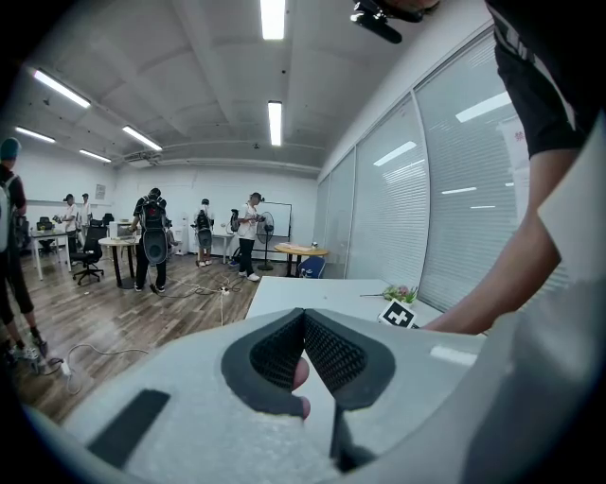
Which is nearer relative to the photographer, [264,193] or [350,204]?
[350,204]

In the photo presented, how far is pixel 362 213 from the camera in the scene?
161.9 cm

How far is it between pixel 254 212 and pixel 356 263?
202.7 cm

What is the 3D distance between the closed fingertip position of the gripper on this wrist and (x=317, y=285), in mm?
892

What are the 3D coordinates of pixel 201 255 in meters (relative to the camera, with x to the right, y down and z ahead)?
(-2.539, 0.396, 3.097)

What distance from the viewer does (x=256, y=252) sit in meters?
3.99

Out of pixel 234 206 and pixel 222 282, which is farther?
pixel 234 206

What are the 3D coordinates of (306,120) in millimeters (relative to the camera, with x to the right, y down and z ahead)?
(59, -2787, 2766)

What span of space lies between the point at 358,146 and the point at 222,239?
4014 millimetres

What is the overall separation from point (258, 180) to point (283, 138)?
1373 mm

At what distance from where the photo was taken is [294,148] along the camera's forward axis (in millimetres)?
3676

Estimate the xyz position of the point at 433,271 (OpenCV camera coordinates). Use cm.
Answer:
(80.2, 19.9, 69.9)

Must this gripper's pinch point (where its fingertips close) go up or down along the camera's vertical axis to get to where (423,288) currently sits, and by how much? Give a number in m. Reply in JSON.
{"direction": "down", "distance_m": 0.268}

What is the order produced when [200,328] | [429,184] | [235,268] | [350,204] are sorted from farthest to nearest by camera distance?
[235,268], [350,204], [200,328], [429,184]

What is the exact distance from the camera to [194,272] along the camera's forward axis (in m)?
2.57

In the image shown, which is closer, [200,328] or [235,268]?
[200,328]

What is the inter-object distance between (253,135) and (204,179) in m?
1.94

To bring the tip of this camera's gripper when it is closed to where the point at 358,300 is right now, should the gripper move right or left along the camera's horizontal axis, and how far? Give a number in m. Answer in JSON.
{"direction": "right", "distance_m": 0.309}

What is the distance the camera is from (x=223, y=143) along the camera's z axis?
11.221 feet

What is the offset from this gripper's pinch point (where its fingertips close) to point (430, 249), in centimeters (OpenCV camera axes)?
(79.7, 0.6, 62.7)

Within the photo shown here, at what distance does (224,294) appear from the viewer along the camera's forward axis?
6.569 ft

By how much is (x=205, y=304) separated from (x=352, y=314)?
1.94 m

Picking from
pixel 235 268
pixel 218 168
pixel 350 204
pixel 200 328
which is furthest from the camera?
pixel 218 168

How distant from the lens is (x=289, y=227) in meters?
3.83

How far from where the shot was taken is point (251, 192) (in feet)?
12.68

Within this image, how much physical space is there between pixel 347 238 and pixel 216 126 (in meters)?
4.35

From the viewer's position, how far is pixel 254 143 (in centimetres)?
290.5
